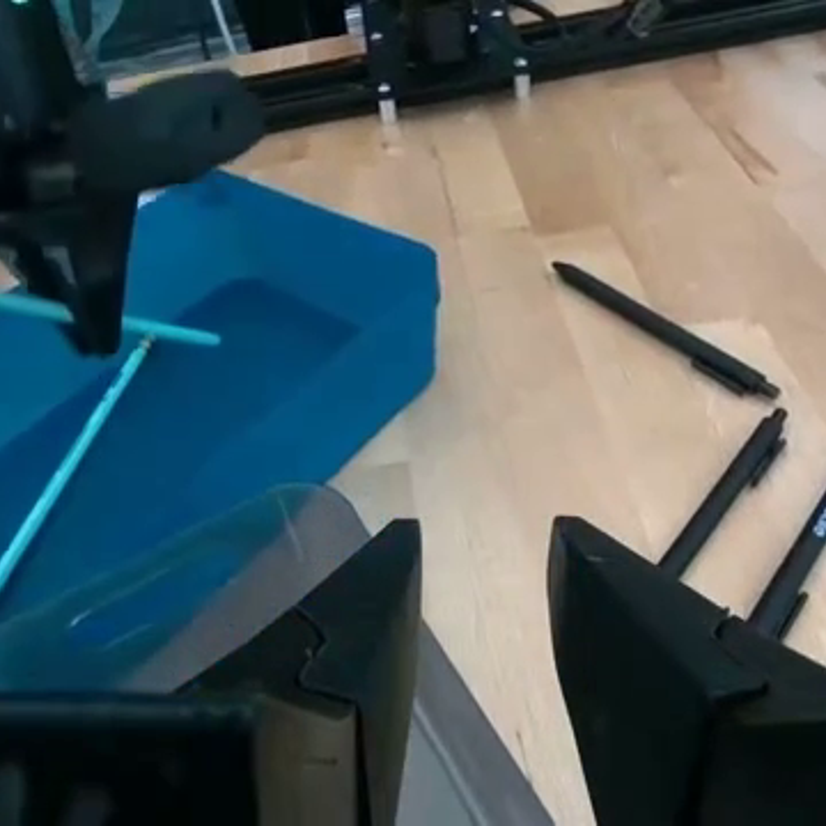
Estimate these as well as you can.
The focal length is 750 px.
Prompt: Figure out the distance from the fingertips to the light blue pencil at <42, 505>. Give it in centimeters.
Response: Something like 30.9 centimeters.

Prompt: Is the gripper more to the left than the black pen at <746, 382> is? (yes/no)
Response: Yes.

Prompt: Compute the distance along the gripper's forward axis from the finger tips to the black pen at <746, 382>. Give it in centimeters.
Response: 23.4 centimeters ahead.

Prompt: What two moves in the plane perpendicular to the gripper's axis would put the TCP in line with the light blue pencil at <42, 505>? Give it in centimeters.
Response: Go 19.1 centimeters left and 10.3 centimeters down.

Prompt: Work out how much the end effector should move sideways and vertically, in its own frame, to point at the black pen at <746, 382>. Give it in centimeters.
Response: You'd move 14.1 centimeters right and 4.5 centimeters down.

